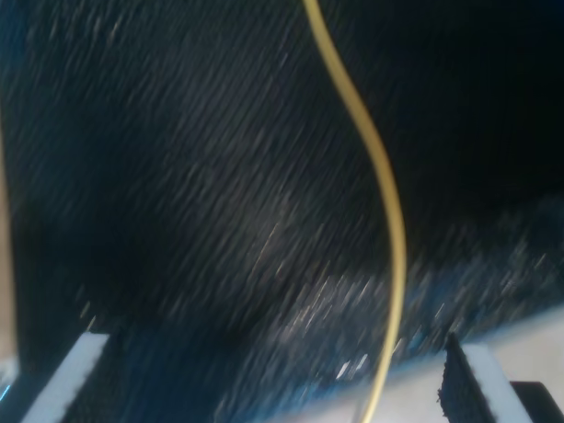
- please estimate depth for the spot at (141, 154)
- 45.6 cm from the camera.
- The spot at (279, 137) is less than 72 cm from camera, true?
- Yes
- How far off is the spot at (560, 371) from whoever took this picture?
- I'd say 38.6 cm.
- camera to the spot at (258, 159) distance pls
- 45.1 cm, roughly.
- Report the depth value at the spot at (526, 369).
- Depth: 38.6 cm.
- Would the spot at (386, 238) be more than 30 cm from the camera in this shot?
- Yes
